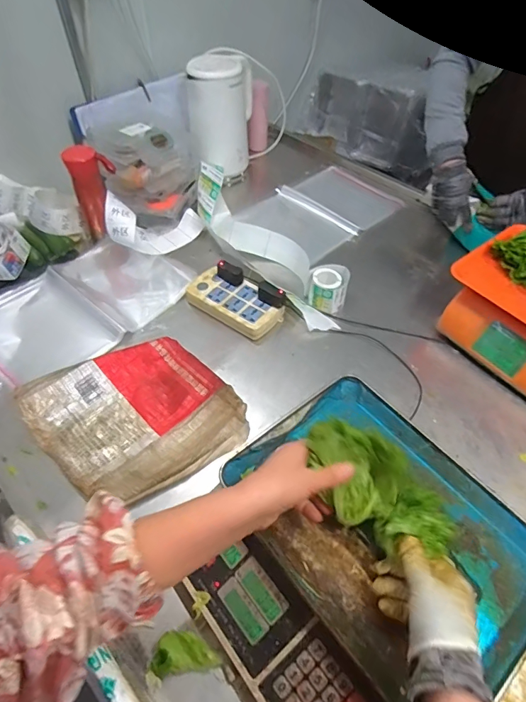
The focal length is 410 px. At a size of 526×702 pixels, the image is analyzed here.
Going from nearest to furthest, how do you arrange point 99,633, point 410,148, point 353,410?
point 99,633
point 353,410
point 410,148

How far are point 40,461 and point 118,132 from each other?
2.121 feet

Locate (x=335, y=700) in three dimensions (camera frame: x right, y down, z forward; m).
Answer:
(0.070, 0.337, 0.395)

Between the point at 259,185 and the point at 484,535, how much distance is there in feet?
3.431

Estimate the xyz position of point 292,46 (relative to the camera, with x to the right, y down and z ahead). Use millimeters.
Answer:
(82, -848, 1143)

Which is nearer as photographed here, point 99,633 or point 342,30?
point 99,633

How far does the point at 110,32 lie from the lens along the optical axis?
0.829m

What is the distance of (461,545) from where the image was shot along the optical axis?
451 millimetres

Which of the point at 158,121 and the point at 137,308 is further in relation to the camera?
the point at 158,121

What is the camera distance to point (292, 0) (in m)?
1.060

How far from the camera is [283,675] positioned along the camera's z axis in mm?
415

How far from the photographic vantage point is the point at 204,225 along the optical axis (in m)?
0.923

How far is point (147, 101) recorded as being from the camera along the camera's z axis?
0.937 m

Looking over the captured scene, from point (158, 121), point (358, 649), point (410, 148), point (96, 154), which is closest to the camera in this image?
point (358, 649)

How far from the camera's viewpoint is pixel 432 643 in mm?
312

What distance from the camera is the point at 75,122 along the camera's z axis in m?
0.856

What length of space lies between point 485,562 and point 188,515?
1.075ft

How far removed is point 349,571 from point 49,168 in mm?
1141

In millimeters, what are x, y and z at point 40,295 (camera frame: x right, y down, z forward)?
(-423, -106, 781)

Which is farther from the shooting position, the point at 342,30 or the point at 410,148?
the point at 342,30

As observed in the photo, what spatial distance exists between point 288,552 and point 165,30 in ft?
3.517

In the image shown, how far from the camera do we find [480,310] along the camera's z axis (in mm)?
685

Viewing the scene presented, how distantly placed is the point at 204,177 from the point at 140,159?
0.140m
